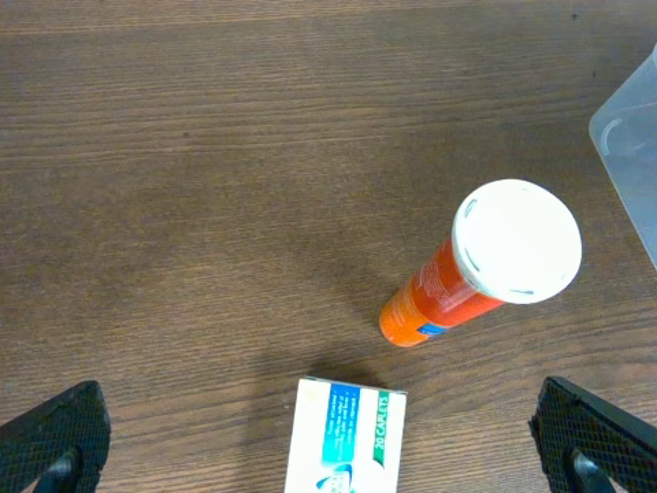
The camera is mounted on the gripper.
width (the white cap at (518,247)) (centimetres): 3
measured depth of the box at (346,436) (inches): 8
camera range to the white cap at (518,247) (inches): 5
